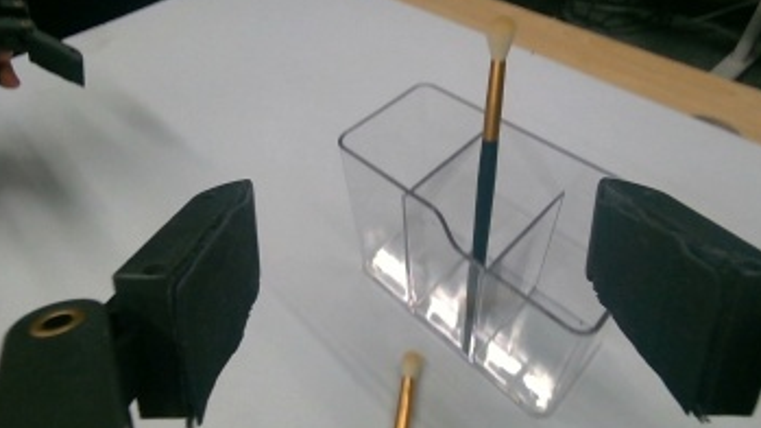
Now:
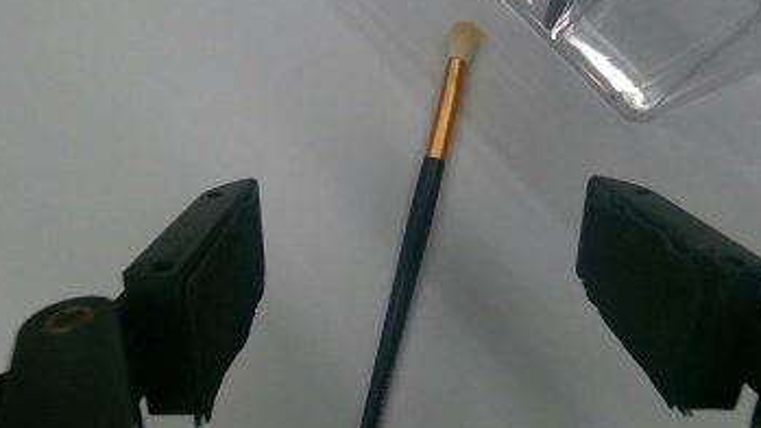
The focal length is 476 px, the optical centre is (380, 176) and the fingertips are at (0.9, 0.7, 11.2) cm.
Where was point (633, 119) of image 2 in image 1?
[537, 416]
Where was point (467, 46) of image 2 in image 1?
[414, 367]
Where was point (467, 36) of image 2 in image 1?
[413, 360]
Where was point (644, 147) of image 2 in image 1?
out of view
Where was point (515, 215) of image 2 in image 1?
out of view
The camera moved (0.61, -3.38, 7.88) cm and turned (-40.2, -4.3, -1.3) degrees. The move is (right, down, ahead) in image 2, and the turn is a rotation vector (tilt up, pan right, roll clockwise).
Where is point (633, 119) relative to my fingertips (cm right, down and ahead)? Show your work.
In image 1: (537, 416)
Lens distortion: small
Without the rotation = (537, 416) rotated by (40.2, 4.3, 1.3) degrees = (562, 67)
Parallax in x = 562 - 633 = -71 px
Pixels from centre = 562 - 380 = 182 px
Depth = (focal length * move right - pixels from centre * move ahead) / parallax = (476 * 0.61 - 182 * 7.88) / (-71) = (290.36 - 1434.16) / (-71) = -1143.8 / (-71) = 16.1 cm
Right of the camera = (x - centre x) * depth / focal length = (633 - 380) * 16.1 / 476 = 8.6 cm
Down from the camera = (y - centre y) * depth / focal length = (119 - 176) * 16.1 / 476 = -1.9 cm
Offset = (right, down, depth) - fingertips = (8.6, -1.9, 16.1) - (0.9, 0.7, 11.2) = (7.7, -2.6, 4.9) cm
Is that point where the fingertips would close? no
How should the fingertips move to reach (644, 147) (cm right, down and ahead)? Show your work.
In image 1: out of view, so can't triangulate
Estimated depth ≈ 15.7 cm
Right of the camera = (x - centre x) * depth / focal length = (644 - 380) * 15.7 / 476 = 8.7 cm
Down from the camera = (y - centre y) * depth / focal length = (147 - 176) * 15.7 / 476 = -1.0 cm
Offset = (right, down, depth) - fingertips = (8.7, -1.0, 15.7) - (0.9, 0.7, 11.2) = (7.8, -1.7, 4.5) cm
Is that point where the fingertips would close? no
